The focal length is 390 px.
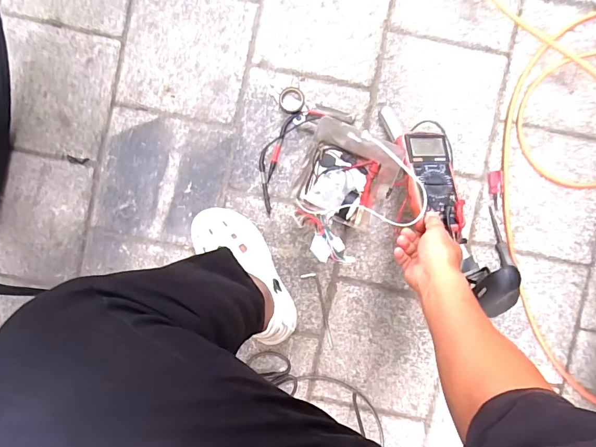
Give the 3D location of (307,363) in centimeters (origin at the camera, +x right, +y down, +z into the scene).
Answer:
(1.9, 28.6, 79.1)

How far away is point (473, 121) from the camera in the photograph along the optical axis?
2.526ft

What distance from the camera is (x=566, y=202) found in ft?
2.54

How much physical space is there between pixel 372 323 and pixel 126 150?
60.5 centimetres

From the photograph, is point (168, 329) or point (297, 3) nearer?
point (168, 329)

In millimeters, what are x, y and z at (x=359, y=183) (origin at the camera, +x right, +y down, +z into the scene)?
(121, -80, 763)

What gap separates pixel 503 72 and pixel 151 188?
737mm

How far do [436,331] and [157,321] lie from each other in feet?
1.07

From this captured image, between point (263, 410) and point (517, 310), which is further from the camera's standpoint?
point (517, 310)

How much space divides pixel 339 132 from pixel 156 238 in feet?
1.38

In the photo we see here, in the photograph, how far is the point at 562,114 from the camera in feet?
2.51

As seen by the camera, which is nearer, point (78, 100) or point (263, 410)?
point (263, 410)

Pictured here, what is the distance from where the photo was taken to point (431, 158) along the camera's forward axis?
682mm

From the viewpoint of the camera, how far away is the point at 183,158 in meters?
0.77

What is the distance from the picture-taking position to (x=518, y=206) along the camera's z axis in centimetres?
77.4

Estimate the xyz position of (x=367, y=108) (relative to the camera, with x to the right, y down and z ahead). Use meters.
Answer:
(0.138, -0.229, 0.770)

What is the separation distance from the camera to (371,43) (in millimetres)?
762

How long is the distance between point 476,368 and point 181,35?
0.76m

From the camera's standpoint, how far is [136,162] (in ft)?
2.54

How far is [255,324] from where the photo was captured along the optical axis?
549mm

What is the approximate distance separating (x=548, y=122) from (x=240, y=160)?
617 mm
